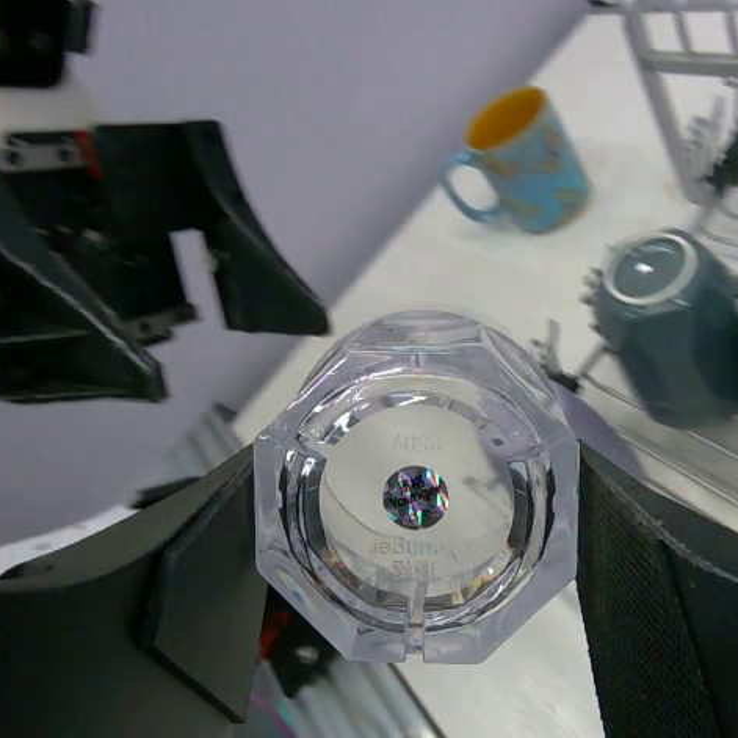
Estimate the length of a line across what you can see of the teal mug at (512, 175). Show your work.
Physical size ~ 13.0 cm
Edge pixels: (481, 112), (541, 232)
Size in pixels = sqrt((541 - 481)**2 + (232 - 112)**2) = 134 px
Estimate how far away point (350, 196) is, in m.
0.76
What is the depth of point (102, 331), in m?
0.20
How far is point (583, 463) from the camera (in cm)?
12.9
